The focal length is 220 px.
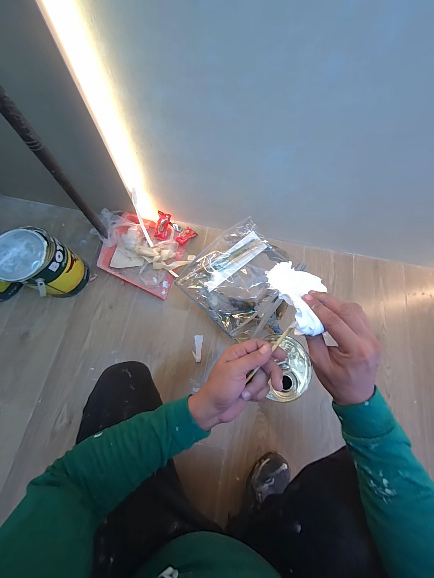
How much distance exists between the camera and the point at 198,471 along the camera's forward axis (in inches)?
24.92

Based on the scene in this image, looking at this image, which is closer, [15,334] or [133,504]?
[133,504]

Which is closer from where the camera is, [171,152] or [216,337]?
[171,152]

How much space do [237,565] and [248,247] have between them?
660 mm

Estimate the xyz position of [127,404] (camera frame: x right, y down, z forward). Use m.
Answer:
(-0.166, 0.215, 0.401)

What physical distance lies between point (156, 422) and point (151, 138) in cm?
64.6

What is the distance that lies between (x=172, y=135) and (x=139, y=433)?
25.61 inches

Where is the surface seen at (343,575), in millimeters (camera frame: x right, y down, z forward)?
(169, 384, 289)

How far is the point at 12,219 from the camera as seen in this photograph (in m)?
0.839

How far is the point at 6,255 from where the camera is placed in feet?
1.936

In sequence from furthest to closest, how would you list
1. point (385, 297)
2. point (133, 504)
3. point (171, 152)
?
point (385, 297)
point (171, 152)
point (133, 504)

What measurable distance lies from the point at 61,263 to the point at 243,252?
56.2 cm

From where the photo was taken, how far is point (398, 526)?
0.244 m

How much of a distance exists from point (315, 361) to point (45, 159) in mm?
652

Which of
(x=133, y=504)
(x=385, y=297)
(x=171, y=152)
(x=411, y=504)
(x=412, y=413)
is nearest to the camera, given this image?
(x=411, y=504)

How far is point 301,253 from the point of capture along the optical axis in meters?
0.879

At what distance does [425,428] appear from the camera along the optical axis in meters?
0.694

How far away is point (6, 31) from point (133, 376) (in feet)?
3.737

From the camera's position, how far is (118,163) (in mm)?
638

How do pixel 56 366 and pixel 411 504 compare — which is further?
pixel 56 366

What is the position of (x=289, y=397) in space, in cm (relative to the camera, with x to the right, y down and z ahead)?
(17.7, 26.3, 52.4)

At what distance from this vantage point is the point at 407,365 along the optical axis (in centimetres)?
75.9

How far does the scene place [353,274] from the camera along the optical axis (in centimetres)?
85.4
